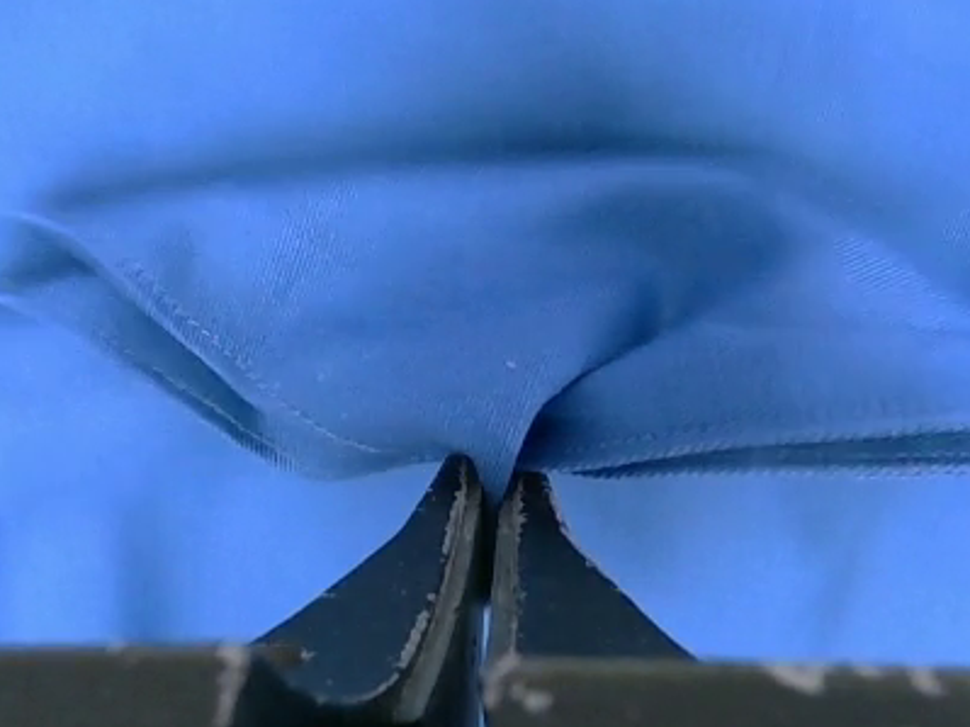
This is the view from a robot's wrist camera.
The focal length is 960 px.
- Tell me the sideways distance I'd have to cover to line up with the blue cloth @ (886, 166).
- Right 0.07 meters.
- What's the distance to the blue cloth @ (886, 166) from the camera position?
- About 0.17 meters.
